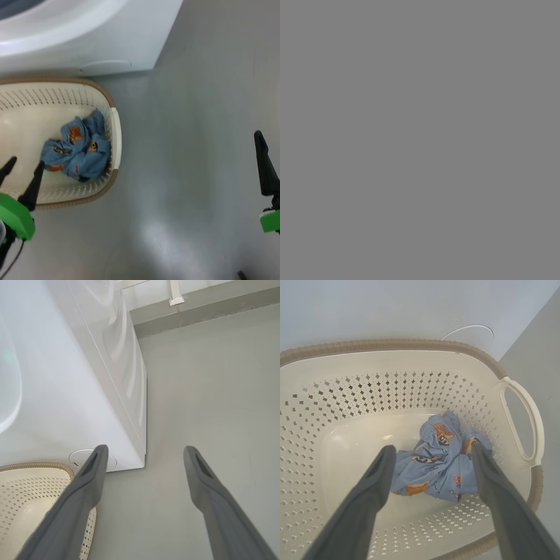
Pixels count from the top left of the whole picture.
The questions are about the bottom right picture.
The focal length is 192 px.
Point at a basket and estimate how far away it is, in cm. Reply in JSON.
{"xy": [307, 435], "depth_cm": 25.0}
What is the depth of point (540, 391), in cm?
42.3
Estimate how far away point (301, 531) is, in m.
0.195
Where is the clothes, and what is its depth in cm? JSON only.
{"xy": [435, 466], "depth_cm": 25.4}
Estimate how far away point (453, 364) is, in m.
0.262
